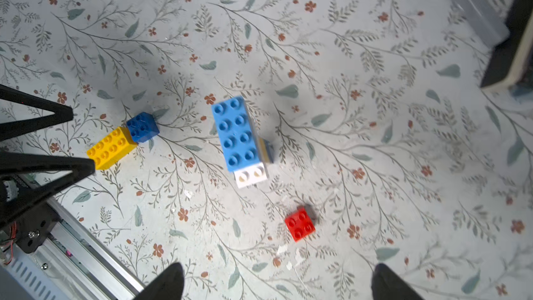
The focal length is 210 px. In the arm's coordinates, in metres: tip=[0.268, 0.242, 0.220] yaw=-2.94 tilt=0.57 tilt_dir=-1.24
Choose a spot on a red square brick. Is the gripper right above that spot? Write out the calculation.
Red square brick: pixel (299, 223)
Spot straight below the gripper: (293, 207)
Gap right in the picture: about 0.009 m
Gap up in the picture: about -0.018 m
Picture right, in the arm's axes = (cos(yaw), sin(yaw)) = (cos(-2.94), sin(-2.94)) = (-0.980, -0.200)
Picture up, in the arm's axes = (-sin(yaw), cos(yaw)) = (0.200, -0.980)
Move = gap right * picture right + gap up * picture up = 0.009 * (-0.980, -0.200) + (-0.018) * (0.200, -0.980) = (-0.012, 0.016) m
Goal = tip + move = (0.268, 0.242) + (-0.012, 0.016) = (0.256, 0.258) m
Length of the move = sqrt((-0.012)^2 + 0.016^2) = 0.02000 m
Lined up (within 0.02 m)? 0.02000 >= 0.02, so no
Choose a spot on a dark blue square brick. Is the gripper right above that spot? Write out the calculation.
Dark blue square brick: pixel (142, 126)
Spot straight below the gripper: (293, 207)
Gap right in the picture: about -0.222 m
Gap up in the picture: about 0.107 m
Picture right, in the arm's axes = (cos(yaw), sin(yaw)) = (cos(-2.94), sin(-2.94)) = (-0.980, -0.200)
Picture up, in the arm's axes = (-sin(yaw), cos(yaw)) = (0.200, -0.980)
Move = gap right * picture right + gap up * picture up = -0.222 * (-0.980, -0.200) + 0.107 * (0.200, -0.980) = (0.239, -0.060) m
Goal = tip + move = (0.268, 0.242) + (0.239, -0.060) = (0.507, 0.182) m
Length of the move = sqrt(0.239^2 + (-0.060)^2) = 0.246 m
Lined up (within 0.02 m)? 0.246 >= 0.02, so no
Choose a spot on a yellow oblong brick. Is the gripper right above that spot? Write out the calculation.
Yellow oblong brick: pixel (111, 147)
Spot straight below the gripper: (293, 207)
Gap right in the picture: about -0.270 m
Gap up in the picture: about 0.079 m
Picture right, in the arm's axes = (cos(yaw), sin(yaw)) = (cos(-2.94), sin(-2.94)) = (-0.980, -0.200)
Picture up, in the arm's axes = (-sin(yaw), cos(yaw)) = (0.200, -0.980)
Move = gap right * picture right + gap up * picture up = -0.270 * (-0.980, -0.200) + 0.079 * (0.200, -0.980) = (0.280, -0.023) m
Goal = tip + move = (0.268, 0.242) + (0.280, -0.023) = (0.548, 0.219) m
Length of the move = sqrt(0.280^2 + (-0.023)^2) = 0.281 m
Lined up (within 0.02 m)? 0.281 >= 0.02, so no
